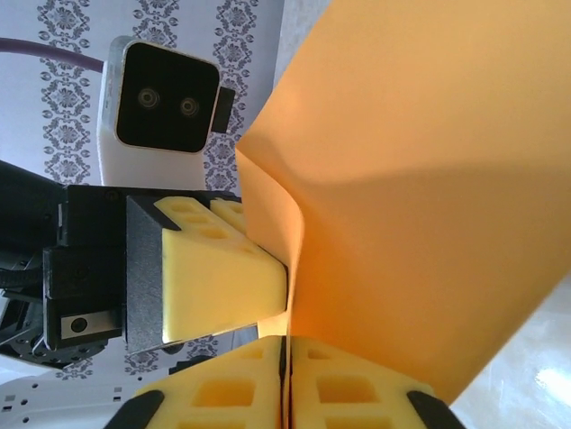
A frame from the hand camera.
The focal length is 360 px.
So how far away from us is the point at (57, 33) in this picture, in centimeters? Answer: Roughly 55.8 cm.
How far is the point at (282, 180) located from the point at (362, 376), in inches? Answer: It comes to 2.7 in.
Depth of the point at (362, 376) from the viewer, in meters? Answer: I'd estimate 0.069 m.
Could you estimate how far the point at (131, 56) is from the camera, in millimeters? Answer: The point at (131, 56) sits about 139 mm away.
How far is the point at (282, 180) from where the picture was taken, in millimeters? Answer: The depth is 119 mm.
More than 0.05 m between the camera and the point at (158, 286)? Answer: yes
